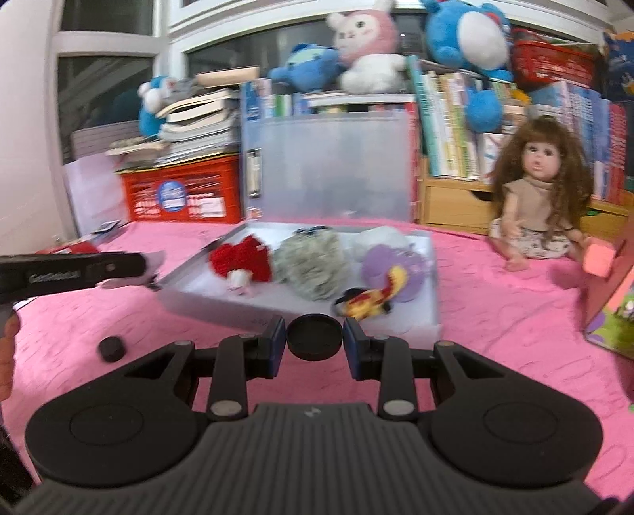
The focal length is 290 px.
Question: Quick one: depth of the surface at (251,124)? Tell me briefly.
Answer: Somewhere near 53.2 centimeters.

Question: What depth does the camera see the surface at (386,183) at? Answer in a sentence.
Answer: I'd say 50.6 centimeters.

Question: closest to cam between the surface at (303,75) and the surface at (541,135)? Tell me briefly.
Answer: The surface at (541,135), I think.

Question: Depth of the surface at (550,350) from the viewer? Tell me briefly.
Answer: Depth: 20.2 centimeters.

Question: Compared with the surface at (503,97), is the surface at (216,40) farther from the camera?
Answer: Yep.

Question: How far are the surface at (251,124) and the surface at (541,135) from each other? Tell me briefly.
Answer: 51.9 centimeters or so.

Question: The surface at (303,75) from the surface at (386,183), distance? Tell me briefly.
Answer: Looks like 27.9 centimeters.

